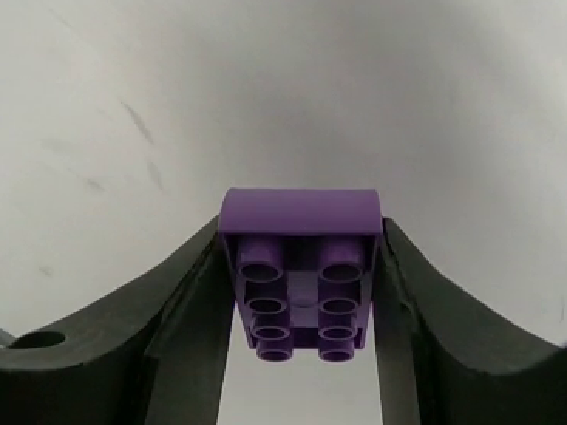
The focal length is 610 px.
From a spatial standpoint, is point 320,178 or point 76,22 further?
point 320,178

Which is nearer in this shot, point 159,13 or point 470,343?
point 470,343

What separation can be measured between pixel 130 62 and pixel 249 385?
0.17 m

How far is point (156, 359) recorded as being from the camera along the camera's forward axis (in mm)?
81

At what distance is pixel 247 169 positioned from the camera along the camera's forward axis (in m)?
0.23

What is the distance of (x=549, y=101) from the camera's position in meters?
0.20

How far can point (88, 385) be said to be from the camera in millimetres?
60

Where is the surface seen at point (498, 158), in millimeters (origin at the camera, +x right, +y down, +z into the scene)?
(79, -20, 216)

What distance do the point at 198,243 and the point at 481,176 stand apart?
0.442 ft

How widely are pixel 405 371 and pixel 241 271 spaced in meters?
0.06

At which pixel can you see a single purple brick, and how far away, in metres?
[300,212], 0.126 metres

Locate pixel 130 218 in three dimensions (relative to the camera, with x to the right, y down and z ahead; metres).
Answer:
(-0.063, 0.002, 0.257)

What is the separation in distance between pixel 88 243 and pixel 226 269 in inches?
6.10

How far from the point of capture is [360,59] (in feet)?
0.66

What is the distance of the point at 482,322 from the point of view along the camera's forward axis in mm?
84

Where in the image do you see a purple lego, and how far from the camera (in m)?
[300, 274], 0.134 m

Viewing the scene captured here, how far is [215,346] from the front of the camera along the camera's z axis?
0.12m

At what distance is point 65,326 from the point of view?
0.09m
